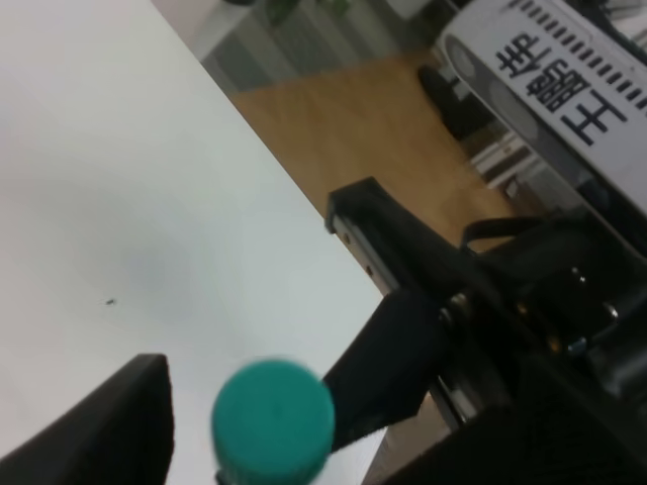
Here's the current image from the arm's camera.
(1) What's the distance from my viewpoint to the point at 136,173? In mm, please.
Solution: 508
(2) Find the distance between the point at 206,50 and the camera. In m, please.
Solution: 1.651
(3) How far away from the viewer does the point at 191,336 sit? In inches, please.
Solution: 17.9
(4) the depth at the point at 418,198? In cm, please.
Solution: 269.6
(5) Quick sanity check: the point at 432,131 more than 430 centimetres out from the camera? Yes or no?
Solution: No.
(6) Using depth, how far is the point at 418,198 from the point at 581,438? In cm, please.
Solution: 263.4
